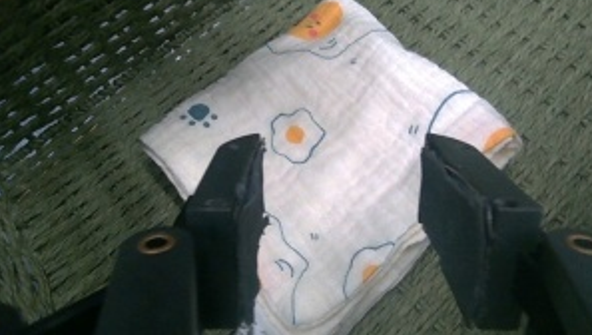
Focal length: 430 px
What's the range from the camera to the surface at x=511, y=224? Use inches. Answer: 2.8 in.
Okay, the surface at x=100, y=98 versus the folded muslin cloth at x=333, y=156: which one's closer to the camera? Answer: The folded muslin cloth at x=333, y=156.
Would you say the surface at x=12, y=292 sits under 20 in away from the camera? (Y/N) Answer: Y.
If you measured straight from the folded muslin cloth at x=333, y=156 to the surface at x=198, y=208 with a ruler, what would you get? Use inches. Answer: 5.6 in.
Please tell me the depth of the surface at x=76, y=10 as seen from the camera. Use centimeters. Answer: 22.7 cm.
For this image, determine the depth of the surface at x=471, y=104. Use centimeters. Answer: 19.6 cm.
